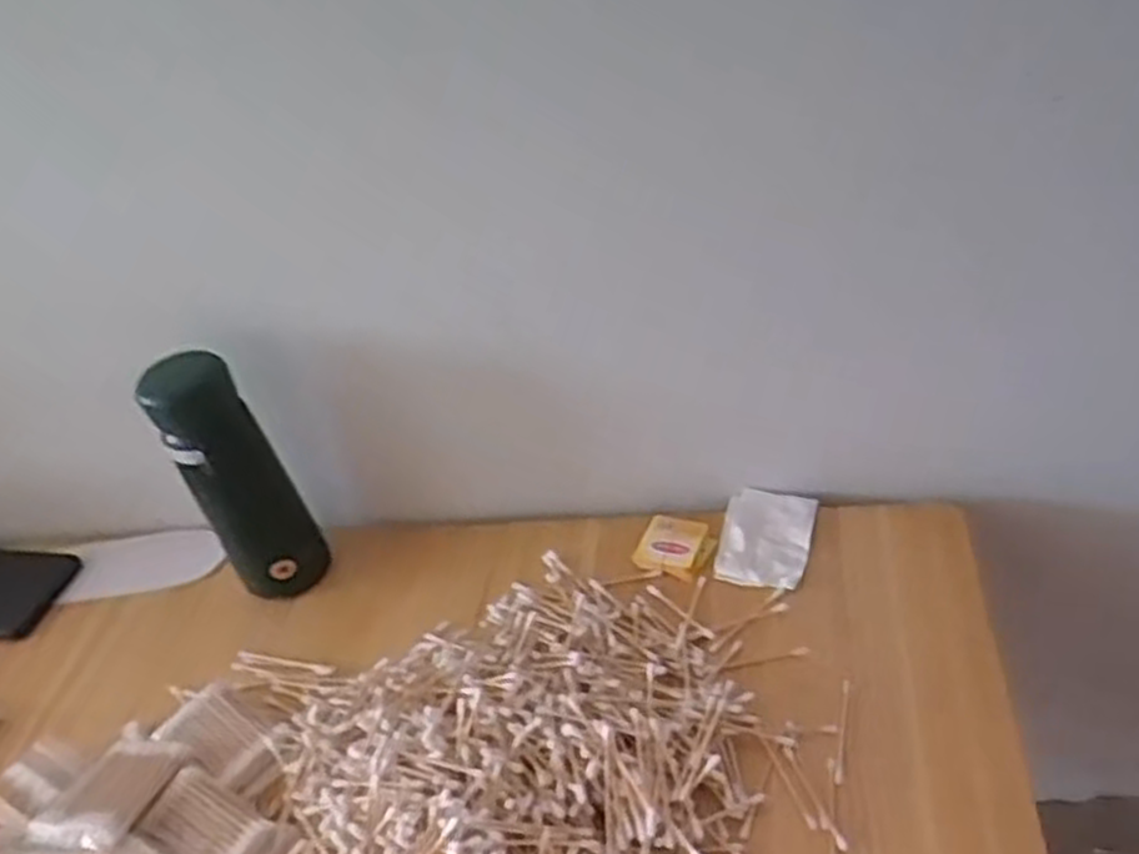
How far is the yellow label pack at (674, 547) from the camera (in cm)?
65.9
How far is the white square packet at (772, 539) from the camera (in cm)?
65.7
